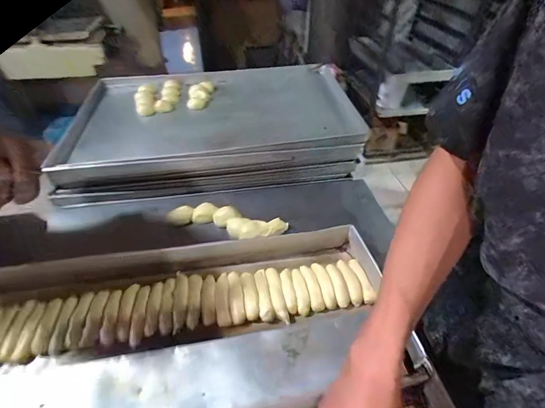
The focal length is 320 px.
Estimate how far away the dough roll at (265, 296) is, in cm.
53.3
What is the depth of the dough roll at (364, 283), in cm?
55.9
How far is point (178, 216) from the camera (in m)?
0.648
